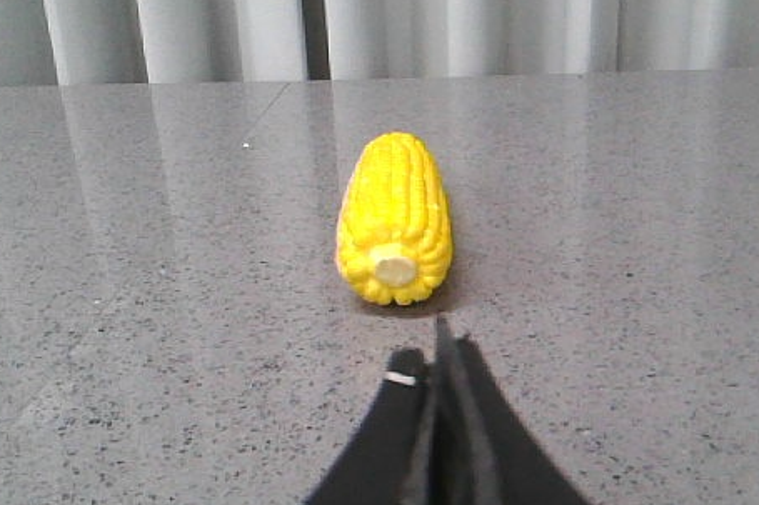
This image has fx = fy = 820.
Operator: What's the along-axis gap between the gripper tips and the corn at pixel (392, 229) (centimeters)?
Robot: 21.5 cm
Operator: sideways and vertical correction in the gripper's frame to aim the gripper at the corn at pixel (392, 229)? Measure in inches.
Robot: 0.7 in to the left, 2.6 in down
